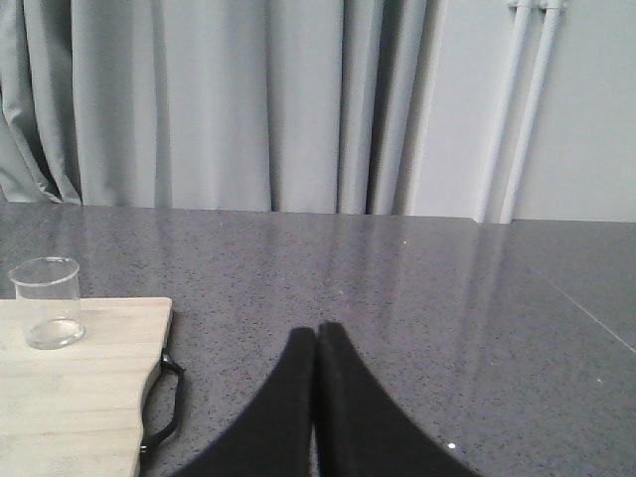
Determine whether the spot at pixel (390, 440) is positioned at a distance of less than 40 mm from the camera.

No

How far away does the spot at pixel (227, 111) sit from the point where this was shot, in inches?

29.2 in, roughly.

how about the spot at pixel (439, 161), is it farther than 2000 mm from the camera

No

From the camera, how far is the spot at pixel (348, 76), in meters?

Estimated at 0.753 m.

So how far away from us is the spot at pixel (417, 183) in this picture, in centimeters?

Somewhere near 82.7 cm.

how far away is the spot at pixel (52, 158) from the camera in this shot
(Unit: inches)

Estimated at 28.4 in.

